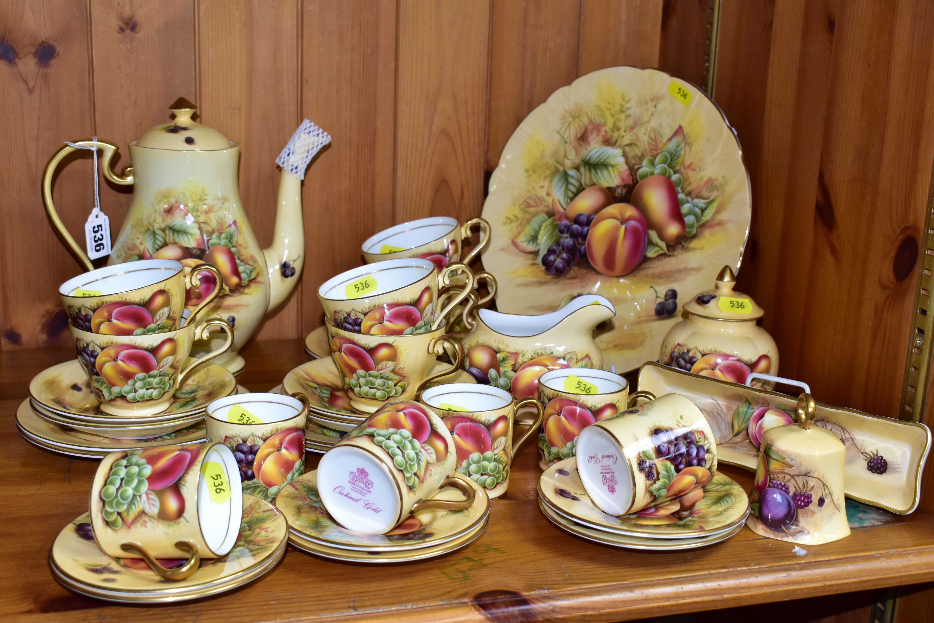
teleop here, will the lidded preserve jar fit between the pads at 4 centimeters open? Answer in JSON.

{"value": false}

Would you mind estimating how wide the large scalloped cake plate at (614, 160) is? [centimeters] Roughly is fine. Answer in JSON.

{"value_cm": 22}

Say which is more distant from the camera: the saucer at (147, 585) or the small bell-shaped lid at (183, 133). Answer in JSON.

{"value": "small bell-shaped lid"}

